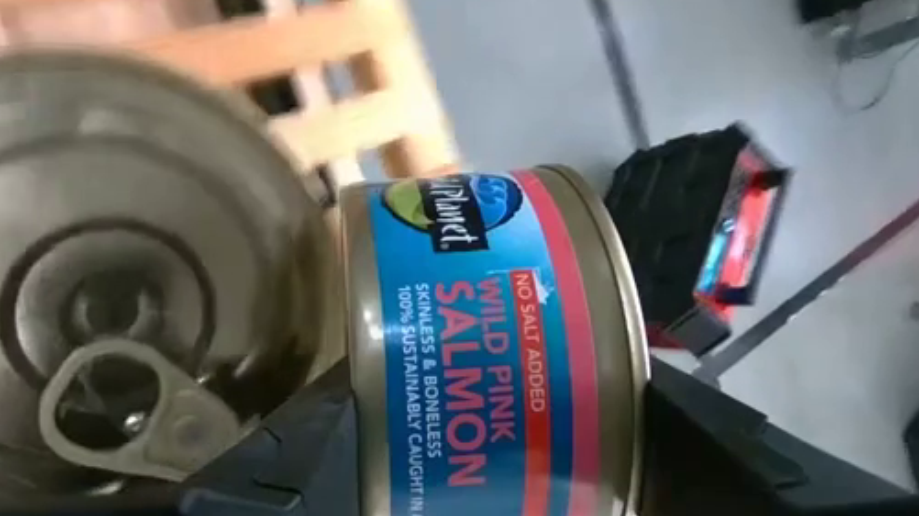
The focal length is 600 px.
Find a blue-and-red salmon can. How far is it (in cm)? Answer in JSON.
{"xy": [492, 375], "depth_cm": 8.4}
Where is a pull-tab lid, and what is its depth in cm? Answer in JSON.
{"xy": [68, 342], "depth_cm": 11.2}
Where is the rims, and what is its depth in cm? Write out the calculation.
Position in the image: (365, 496)
Endpoints: (353, 381), (648, 366)
Apparent size = √((648 - 353)² + (381 - 366)²) = 295 px
Physical size ≈ 4.3 cm
Distance = focal length · physical size / apparent size = 600 · 4.3 / 295 = 8.7 cm
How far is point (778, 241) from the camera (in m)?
2.062
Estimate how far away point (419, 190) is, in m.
0.104
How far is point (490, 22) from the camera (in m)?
1.463
